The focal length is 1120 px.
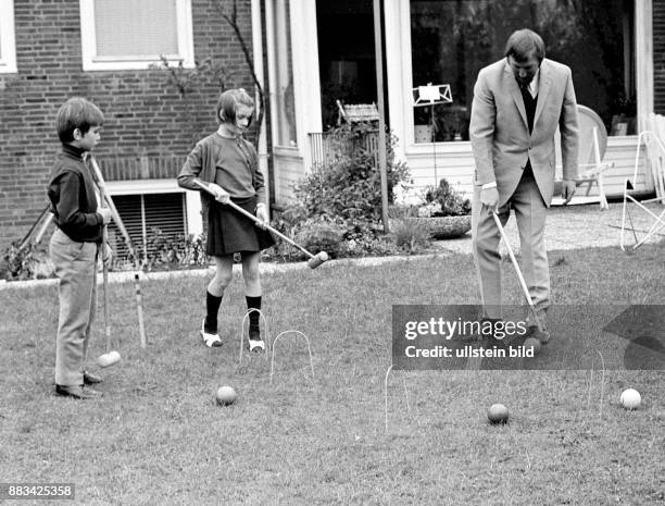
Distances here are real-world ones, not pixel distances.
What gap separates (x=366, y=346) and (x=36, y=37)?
7386 mm

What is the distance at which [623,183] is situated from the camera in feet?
44.9

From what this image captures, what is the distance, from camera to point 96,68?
1280 centimetres

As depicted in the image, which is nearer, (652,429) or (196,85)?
(652,429)

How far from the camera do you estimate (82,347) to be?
20.5 feet

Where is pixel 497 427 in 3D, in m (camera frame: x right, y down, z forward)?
(0.77, 0.82, 5.26)

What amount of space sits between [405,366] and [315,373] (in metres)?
0.53

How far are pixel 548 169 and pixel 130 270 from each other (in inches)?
193

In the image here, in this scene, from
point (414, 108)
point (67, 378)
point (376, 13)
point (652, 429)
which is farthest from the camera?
point (414, 108)

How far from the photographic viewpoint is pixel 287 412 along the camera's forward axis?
5656mm

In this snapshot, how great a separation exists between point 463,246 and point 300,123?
9.69 ft

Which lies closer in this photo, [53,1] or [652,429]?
[652,429]

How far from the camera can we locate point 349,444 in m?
5.07

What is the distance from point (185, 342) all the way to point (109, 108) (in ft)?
20.2

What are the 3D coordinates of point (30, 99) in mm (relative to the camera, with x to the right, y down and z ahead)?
(-3423, -1739, 12734)

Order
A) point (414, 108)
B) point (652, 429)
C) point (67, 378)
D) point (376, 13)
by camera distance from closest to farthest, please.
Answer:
1. point (652, 429)
2. point (67, 378)
3. point (376, 13)
4. point (414, 108)

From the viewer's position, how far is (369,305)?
8.04m

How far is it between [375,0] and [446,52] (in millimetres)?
2475

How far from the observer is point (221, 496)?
4457 mm

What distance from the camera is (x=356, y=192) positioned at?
1130 cm

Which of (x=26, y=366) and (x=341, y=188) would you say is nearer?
(x=26, y=366)

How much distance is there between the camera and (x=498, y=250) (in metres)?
6.71

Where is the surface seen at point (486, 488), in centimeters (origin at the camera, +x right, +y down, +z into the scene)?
(61, 93, 446)
